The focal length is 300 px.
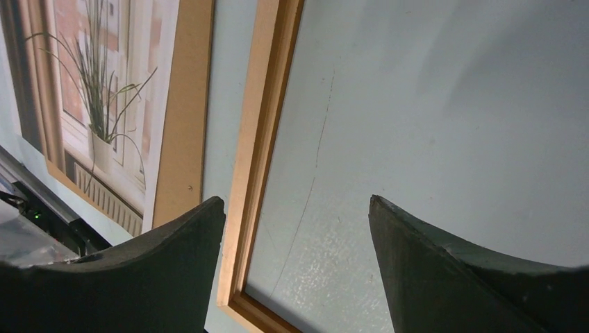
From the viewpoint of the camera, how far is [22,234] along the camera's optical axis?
46.6 cm

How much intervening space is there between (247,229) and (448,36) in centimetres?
20.2

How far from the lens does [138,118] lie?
29.1 cm

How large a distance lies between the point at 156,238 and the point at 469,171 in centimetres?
15.9

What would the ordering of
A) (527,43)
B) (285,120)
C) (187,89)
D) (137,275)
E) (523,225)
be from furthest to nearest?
(187,89) > (285,120) > (523,225) > (527,43) > (137,275)

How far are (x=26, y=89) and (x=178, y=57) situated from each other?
0.30 metres

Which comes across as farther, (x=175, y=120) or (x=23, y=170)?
(x=23, y=170)

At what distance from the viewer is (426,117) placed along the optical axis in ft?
0.55

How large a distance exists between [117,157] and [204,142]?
0.14 m

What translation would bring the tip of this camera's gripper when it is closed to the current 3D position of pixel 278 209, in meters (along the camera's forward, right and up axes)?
(0.094, -0.014, -0.017)

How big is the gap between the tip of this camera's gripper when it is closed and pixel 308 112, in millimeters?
75

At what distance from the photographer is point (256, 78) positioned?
0.19 m

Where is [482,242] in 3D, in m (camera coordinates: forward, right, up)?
(0.175, 0.109, -0.044)

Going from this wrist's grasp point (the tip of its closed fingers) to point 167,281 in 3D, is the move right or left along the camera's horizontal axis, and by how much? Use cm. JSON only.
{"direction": "left", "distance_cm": 3.6}

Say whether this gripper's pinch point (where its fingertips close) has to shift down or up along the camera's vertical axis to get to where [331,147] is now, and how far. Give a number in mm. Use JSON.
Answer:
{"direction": "up", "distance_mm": 31}

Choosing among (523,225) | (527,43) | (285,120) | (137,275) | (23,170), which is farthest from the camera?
(23,170)

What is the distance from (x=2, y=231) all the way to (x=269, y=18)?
55.0cm

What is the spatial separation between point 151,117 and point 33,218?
39.8 cm

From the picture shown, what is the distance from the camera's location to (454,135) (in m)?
0.16

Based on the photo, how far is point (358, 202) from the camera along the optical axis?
0.677 ft

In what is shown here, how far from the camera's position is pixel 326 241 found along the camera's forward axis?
0.760ft

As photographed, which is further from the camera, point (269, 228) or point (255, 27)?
point (269, 228)

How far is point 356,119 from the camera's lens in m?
0.19

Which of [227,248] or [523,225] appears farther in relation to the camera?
[227,248]

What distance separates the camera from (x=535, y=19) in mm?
131

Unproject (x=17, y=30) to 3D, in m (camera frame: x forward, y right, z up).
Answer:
(0.347, -0.327, 0.160)

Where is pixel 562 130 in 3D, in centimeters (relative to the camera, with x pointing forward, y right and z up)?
(13.9, 12.5, 1.8)
